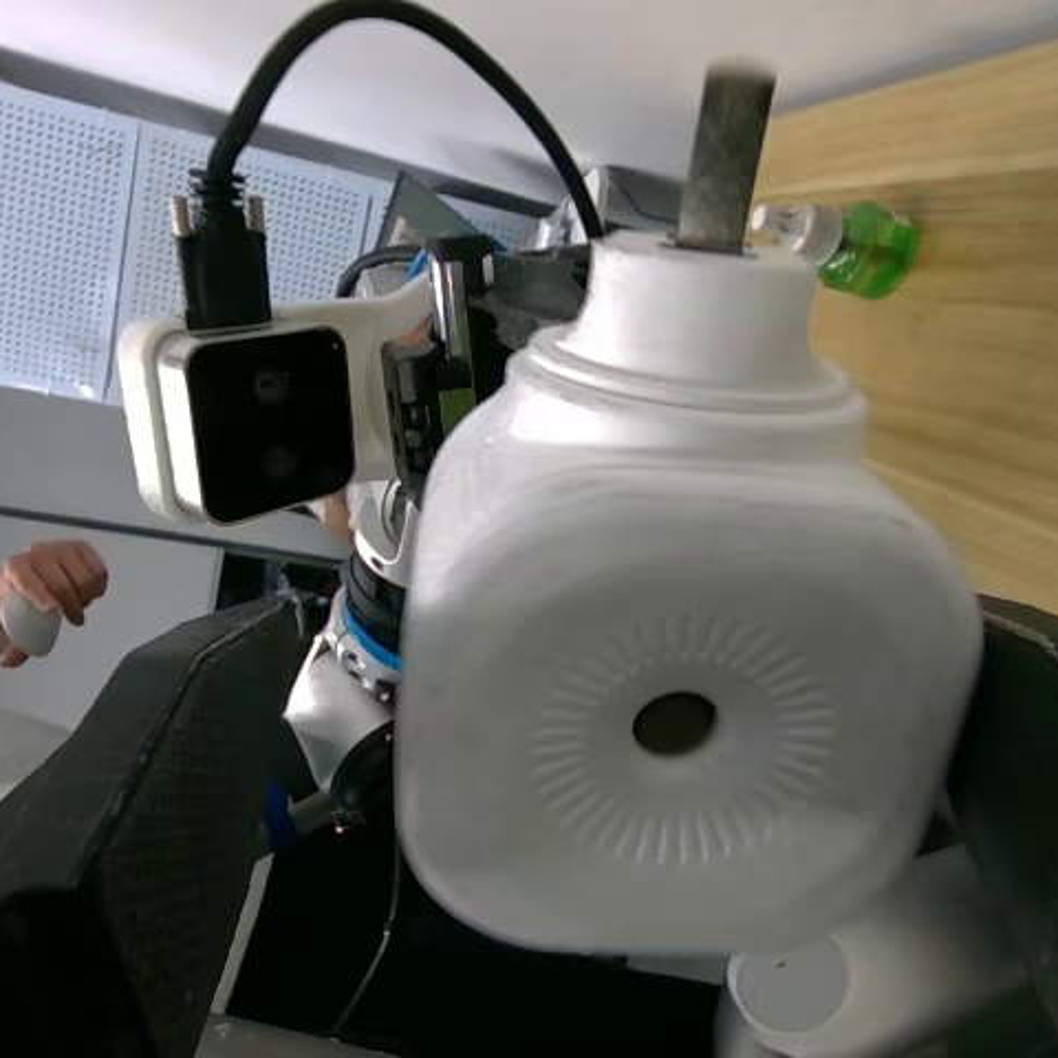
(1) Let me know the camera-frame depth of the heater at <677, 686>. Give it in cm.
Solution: approximately 8.1 centimetres
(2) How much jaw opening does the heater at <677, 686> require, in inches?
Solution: approximately 2.2 inches
